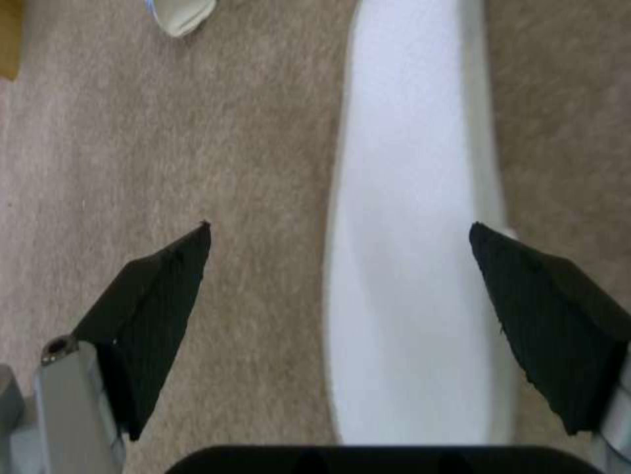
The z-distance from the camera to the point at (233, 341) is 23.8 centimeters.
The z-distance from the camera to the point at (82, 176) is 39.1 centimeters.
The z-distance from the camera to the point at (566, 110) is 15.2 centimeters.
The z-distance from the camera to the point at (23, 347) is 41.2 centimeters.
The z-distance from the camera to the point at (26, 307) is 42.3 centimeters.
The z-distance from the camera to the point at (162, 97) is 32.5 centimeters.
